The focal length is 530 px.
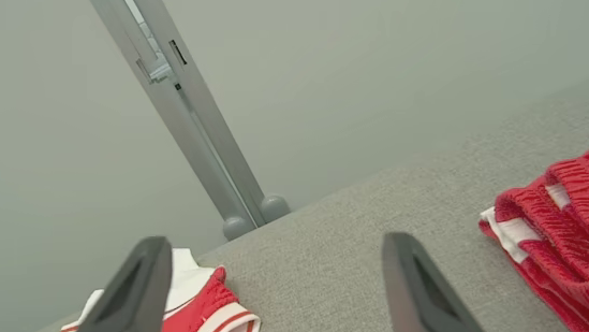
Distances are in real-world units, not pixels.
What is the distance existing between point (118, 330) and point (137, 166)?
0.696 m

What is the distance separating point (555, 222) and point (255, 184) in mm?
551

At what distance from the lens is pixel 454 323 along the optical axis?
3.29 inches

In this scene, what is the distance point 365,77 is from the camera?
0.755 metres

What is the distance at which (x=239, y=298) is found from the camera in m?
0.377

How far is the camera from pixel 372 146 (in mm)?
794

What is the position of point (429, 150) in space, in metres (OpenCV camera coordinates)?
(0.118, -0.012, 0.472)

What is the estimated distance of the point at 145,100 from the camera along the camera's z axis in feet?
2.348

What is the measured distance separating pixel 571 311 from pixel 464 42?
567 millimetres

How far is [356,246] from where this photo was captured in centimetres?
37.3

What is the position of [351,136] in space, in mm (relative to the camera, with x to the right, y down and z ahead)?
(83, -41, 784)

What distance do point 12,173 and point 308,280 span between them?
548 millimetres

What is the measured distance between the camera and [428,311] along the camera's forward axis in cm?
8.7

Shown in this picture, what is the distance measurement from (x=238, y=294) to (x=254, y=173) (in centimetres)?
41.4

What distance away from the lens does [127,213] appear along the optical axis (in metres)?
0.769

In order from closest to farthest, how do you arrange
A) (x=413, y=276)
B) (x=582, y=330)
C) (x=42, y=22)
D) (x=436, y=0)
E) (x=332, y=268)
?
(x=413, y=276) < (x=582, y=330) < (x=332, y=268) < (x=42, y=22) < (x=436, y=0)

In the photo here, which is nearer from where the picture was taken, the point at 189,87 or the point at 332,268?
the point at 332,268

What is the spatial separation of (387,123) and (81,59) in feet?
1.417

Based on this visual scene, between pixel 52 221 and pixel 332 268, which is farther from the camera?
pixel 52 221

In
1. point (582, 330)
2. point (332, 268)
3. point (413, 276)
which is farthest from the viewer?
point (332, 268)

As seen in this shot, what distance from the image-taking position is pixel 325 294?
1.110ft

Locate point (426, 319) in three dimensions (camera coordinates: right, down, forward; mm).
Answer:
(21, 25, 85)
